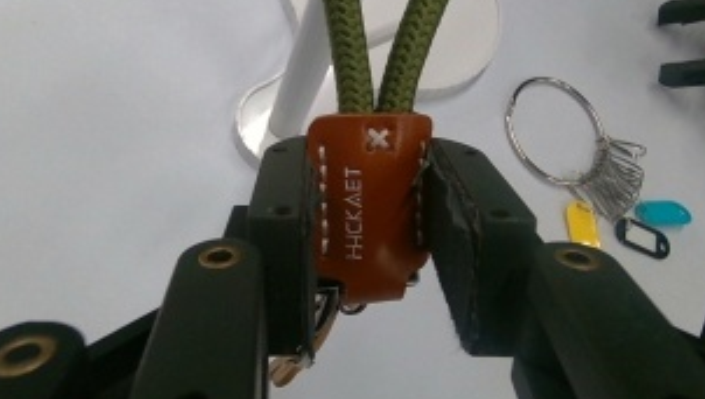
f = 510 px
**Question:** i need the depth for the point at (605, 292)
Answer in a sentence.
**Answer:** I'd say 0.069 meters.

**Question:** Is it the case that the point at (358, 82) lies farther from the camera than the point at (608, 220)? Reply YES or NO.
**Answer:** NO

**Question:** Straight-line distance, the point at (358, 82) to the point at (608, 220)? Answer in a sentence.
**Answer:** The distance is about 0.321 meters.

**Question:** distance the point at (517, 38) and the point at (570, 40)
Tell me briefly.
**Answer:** Just about 0.053 meters.

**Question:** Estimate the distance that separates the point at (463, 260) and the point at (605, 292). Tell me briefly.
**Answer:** Roughly 0.022 meters in a straight line.

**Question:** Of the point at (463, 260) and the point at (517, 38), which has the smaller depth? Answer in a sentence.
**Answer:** Pretty sure it's the point at (463, 260).

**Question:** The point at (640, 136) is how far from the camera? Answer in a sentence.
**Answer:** It's 0.406 meters away.

